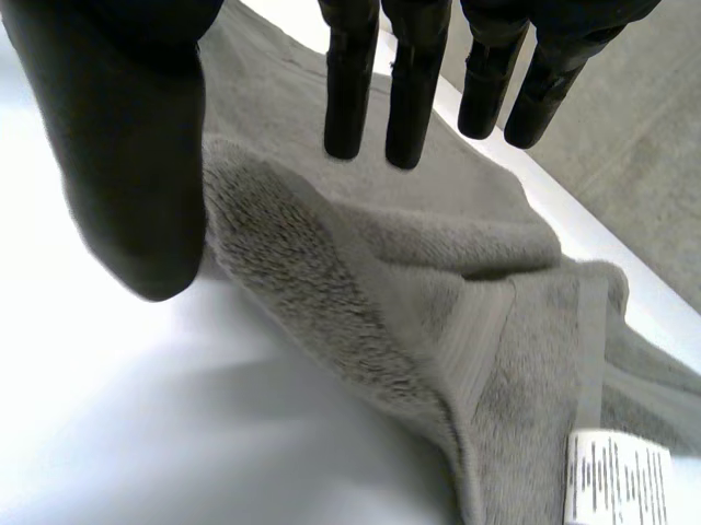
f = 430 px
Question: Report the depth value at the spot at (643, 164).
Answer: ~60.3 centimeters

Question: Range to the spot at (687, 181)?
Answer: ~56.4 centimeters

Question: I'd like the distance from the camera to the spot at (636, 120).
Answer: ~60.9 centimeters

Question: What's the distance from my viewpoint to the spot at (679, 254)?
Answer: ~57.1 centimeters

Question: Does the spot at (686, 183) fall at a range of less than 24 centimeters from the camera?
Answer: no

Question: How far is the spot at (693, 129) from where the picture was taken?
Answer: ~55.9 centimeters

